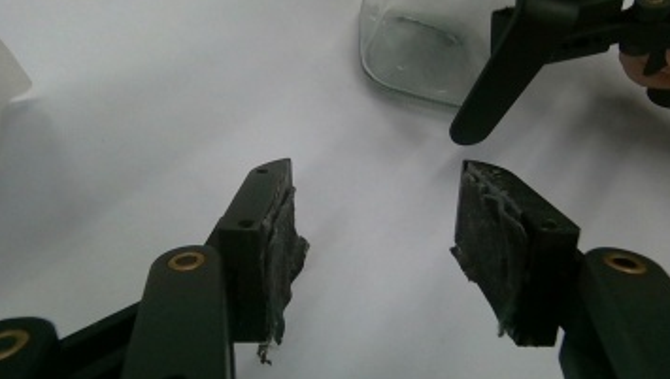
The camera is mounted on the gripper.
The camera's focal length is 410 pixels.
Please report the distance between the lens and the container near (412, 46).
roughly 0.213 meters
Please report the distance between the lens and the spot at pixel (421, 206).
roughly 0.168 meters
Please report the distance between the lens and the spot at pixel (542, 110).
roughly 0.218 meters
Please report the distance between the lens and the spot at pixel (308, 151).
roughly 0.165 meters
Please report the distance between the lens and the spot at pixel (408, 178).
roughly 0.173 meters
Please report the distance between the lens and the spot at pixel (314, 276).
roughly 0.142 meters
